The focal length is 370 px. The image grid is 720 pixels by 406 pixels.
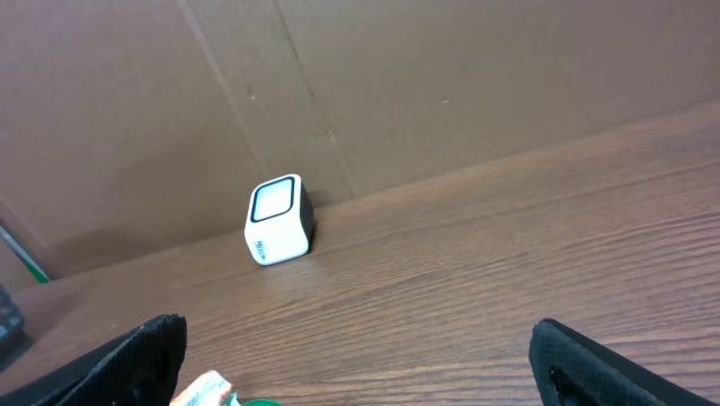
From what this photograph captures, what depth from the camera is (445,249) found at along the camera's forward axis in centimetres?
43.1

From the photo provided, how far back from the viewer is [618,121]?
537mm

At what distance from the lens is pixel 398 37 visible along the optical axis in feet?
1.729

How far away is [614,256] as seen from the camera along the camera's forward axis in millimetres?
332

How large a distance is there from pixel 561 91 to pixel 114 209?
0.866 meters

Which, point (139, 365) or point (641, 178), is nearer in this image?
point (139, 365)

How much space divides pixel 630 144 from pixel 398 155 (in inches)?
12.74

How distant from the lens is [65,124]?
68.4cm

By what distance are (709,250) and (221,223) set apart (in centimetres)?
71.6

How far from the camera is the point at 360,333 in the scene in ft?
1.182

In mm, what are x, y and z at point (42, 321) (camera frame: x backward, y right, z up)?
(-663, -585, -219)

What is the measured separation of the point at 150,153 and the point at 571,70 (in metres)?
0.724

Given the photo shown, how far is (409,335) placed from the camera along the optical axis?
336mm

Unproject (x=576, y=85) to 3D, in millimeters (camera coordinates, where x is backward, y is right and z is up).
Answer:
(-522, 311, 169)

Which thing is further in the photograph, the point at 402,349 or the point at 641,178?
the point at 641,178

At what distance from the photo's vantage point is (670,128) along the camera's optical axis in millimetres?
489

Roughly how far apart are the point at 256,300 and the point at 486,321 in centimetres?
29.4

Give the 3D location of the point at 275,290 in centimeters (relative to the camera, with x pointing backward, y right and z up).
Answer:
(-48.3, -11.2, -11.6)

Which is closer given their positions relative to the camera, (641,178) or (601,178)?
(641,178)

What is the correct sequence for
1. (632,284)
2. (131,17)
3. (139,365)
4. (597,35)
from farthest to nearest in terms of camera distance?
(131,17) > (597,35) > (632,284) > (139,365)

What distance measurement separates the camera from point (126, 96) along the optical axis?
63.6cm

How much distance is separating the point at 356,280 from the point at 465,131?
0.988ft

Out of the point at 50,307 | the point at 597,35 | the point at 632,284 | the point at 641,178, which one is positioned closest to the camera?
the point at 632,284
